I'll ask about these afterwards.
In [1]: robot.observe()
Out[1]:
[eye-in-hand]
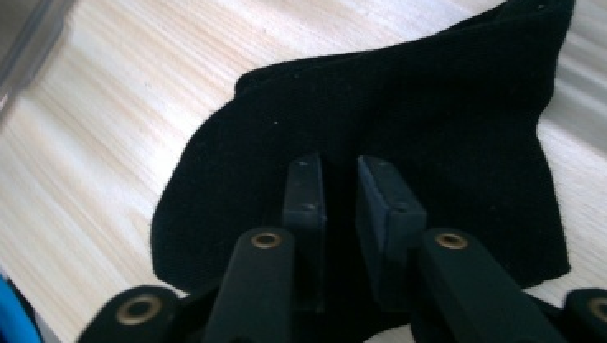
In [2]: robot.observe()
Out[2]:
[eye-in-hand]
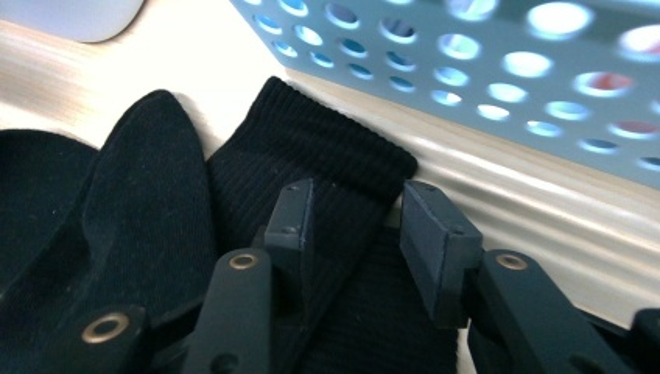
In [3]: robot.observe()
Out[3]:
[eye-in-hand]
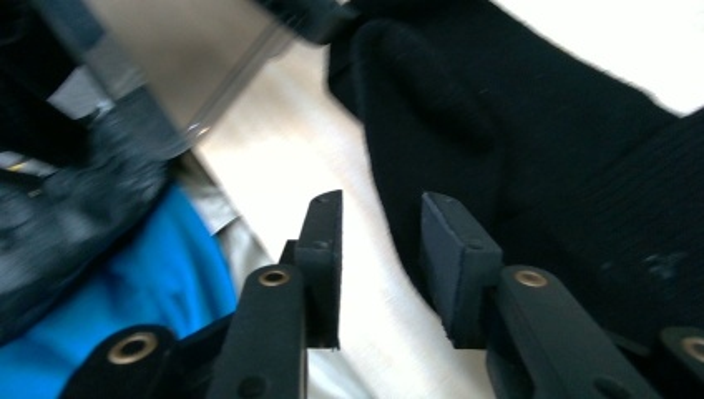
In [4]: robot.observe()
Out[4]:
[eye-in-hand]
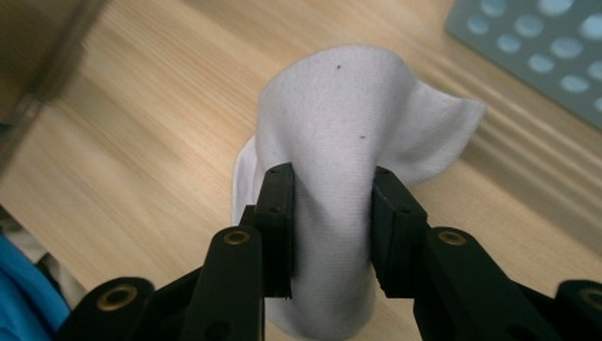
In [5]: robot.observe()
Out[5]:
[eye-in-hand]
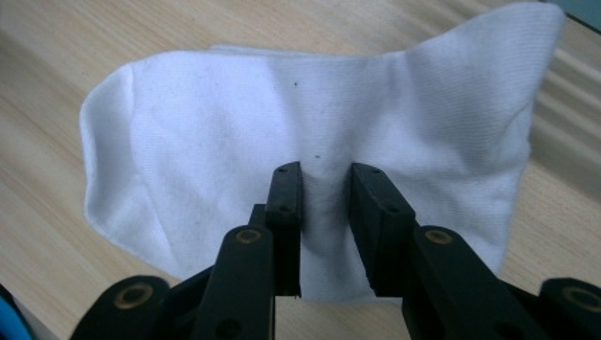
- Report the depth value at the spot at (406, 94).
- Close to 9.6 cm.
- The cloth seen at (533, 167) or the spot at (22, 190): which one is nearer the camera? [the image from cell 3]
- The cloth seen at (533, 167), it seems.
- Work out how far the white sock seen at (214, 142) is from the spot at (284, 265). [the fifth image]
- Looks like 5.6 cm.
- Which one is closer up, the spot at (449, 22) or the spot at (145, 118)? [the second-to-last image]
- Should be the spot at (449, 22).
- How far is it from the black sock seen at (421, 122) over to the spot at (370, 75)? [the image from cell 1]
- Looks like 2.2 cm.
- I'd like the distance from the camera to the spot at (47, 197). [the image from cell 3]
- About 23.4 cm from the camera.
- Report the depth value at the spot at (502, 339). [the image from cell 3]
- The depth is 6.6 cm.
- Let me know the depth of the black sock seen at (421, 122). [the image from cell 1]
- Estimated at 11.3 cm.
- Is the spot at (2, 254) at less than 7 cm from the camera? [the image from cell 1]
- nope
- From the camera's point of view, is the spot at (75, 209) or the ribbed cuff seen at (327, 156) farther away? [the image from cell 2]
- The spot at (75, 209) is farther.
